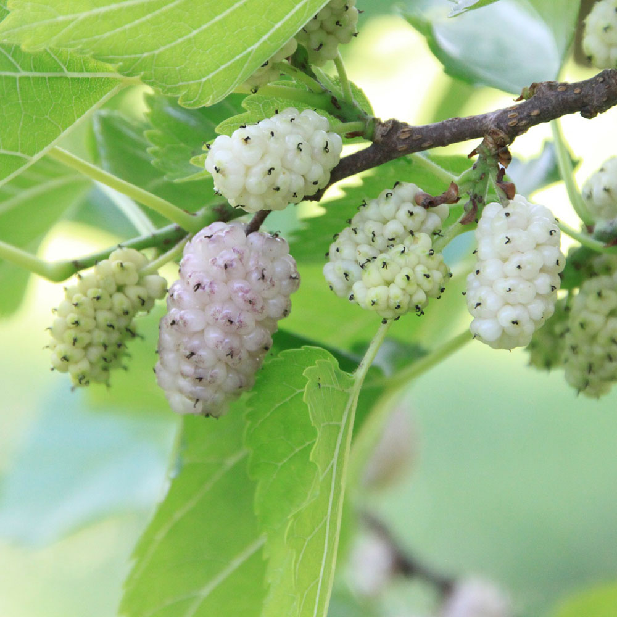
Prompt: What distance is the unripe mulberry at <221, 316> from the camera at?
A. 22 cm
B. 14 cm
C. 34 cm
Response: B. 14 cm

